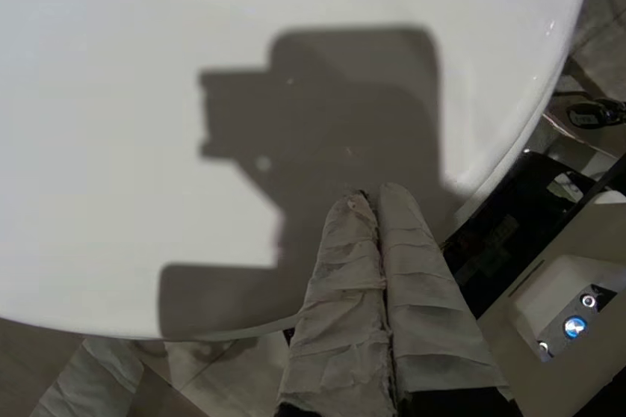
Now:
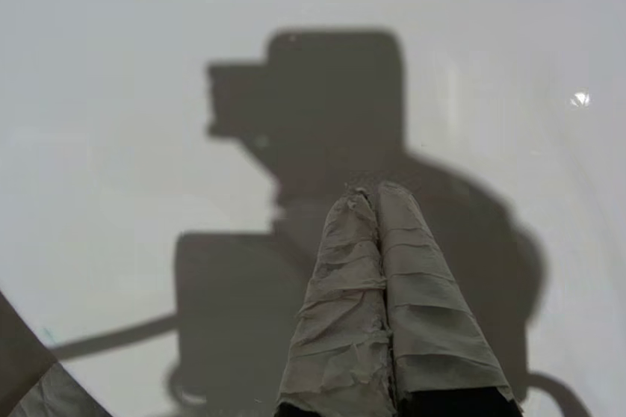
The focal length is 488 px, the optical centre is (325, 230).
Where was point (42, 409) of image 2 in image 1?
[64, 405]
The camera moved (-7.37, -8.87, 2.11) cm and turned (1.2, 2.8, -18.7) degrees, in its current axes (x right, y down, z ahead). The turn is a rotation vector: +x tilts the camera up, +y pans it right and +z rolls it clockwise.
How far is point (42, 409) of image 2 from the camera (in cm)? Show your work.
In image 1: (64, 405)
Lens distortion: small
Corrected for the turn = (64, 405) rotated by (-1.2, -2.8, 18.7) degrees = (-15, 321)
Disparity in y = 321 - 409 = -88 px
Pixels from centre = 321 - 230 = 91 px
Depth = (focal length · move down - pixels from centre · move ahead) / disparity = (488 · (-8.87) - 91 · 2.11) / (-88) = (-4328.56 - 192.01) / (-88) = -4520.57 / (-88) = 51.4 cm
